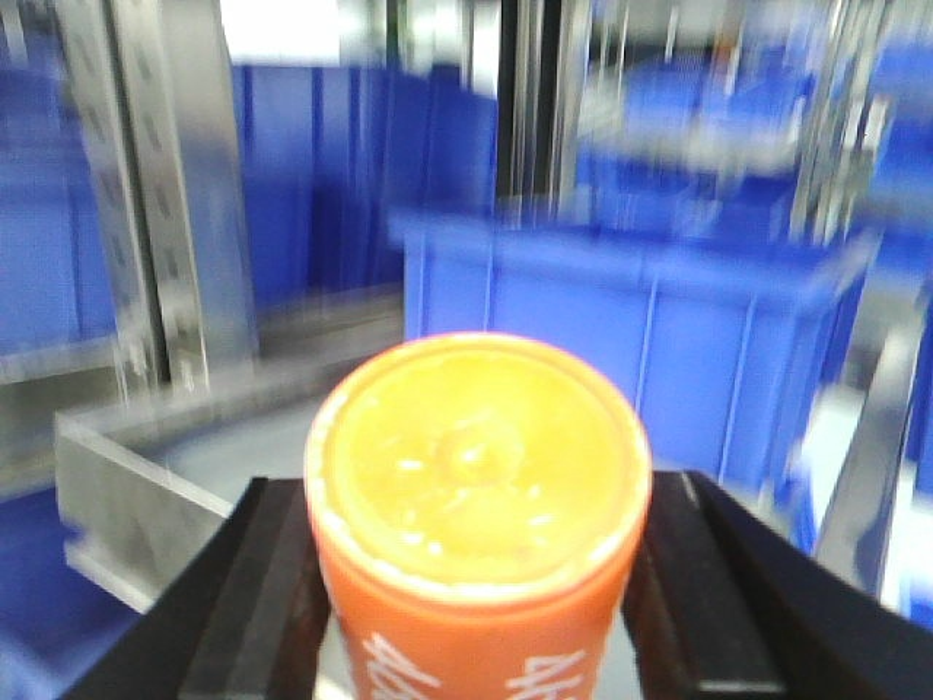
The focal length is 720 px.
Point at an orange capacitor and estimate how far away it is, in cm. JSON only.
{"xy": [480, 467], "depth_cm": 9.4}
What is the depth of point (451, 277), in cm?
61.1
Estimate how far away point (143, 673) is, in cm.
7.3
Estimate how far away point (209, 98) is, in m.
0.566
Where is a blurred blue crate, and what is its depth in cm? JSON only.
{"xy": [642, 336], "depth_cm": 53.2}
